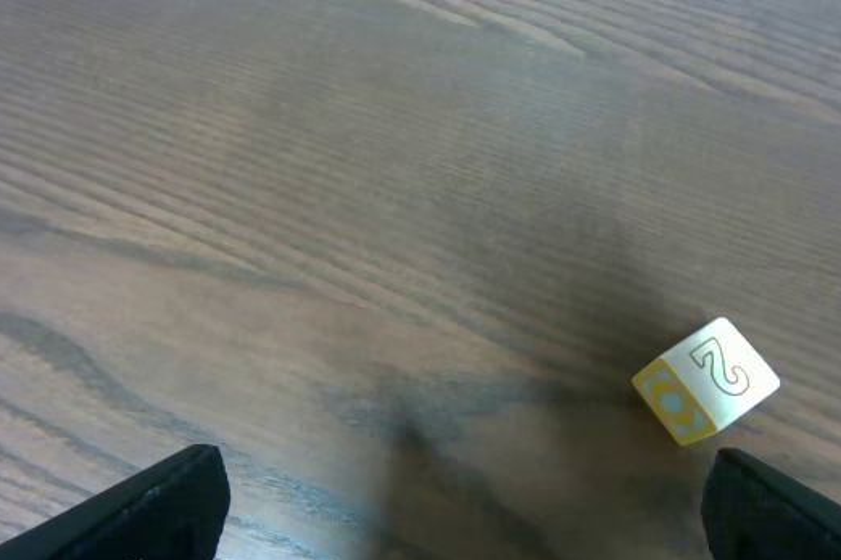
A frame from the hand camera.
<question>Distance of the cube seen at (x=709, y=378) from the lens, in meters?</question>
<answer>The depth is 0.171m.</answer>
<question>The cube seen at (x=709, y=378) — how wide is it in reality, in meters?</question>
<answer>Looks like 0.039m.</answer>
